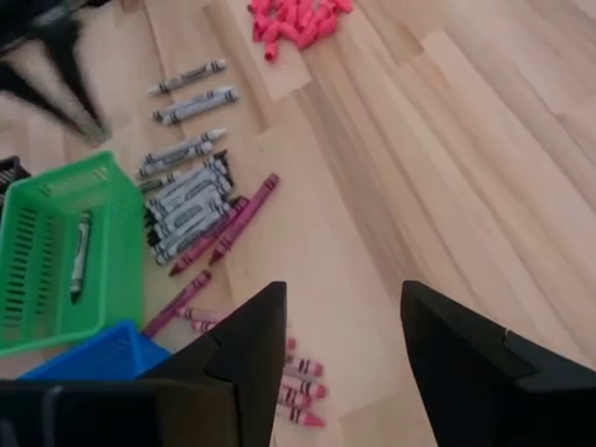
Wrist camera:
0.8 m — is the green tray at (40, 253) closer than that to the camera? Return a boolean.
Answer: true
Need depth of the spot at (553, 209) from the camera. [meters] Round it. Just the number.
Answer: 0.27
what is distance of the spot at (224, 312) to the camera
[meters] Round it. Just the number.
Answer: 0.32
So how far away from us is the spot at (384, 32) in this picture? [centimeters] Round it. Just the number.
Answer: 37
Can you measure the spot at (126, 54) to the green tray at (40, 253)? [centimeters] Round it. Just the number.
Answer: 25
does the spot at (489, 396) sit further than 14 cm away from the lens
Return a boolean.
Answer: false
